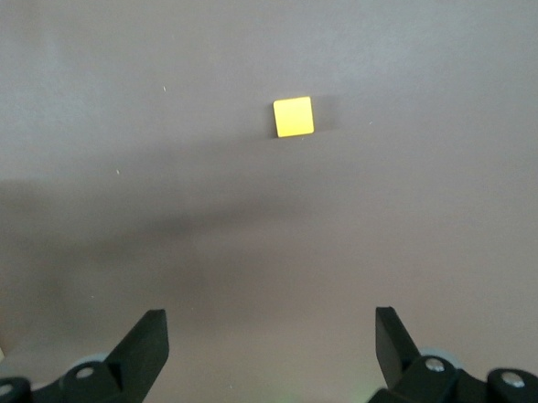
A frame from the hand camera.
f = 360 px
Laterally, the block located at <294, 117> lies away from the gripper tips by 1.3 cm to the right.
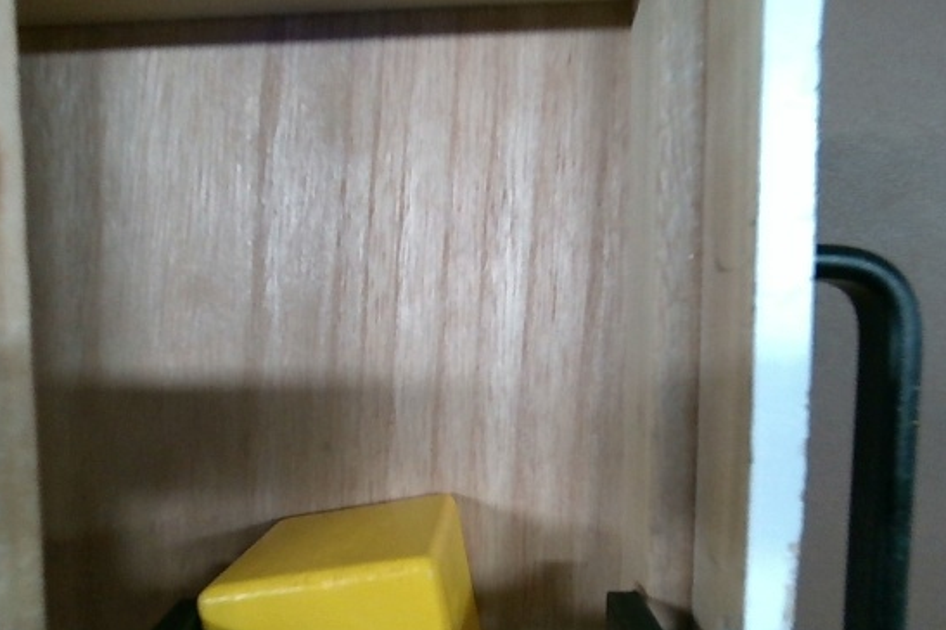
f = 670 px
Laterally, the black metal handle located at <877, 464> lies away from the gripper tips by 9.6 cm to the right.
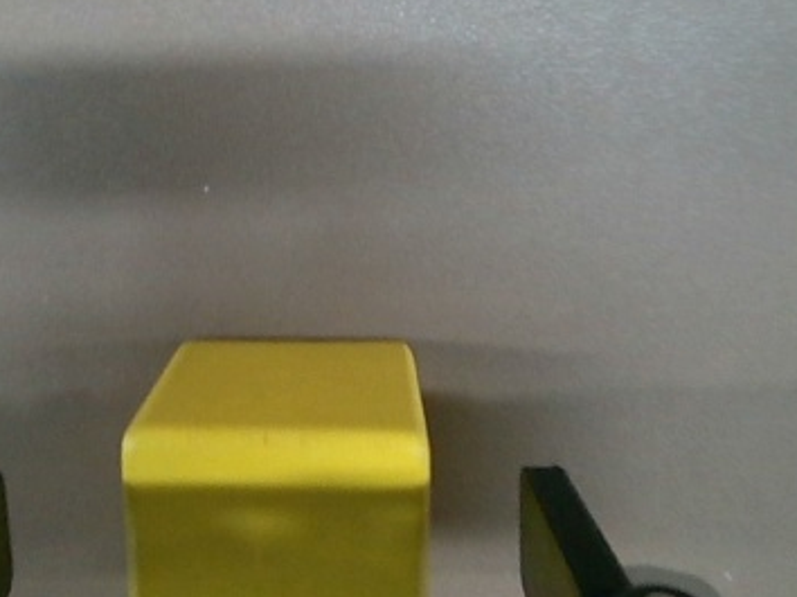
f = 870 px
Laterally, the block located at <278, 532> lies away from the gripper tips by 0.4 cm to the right.
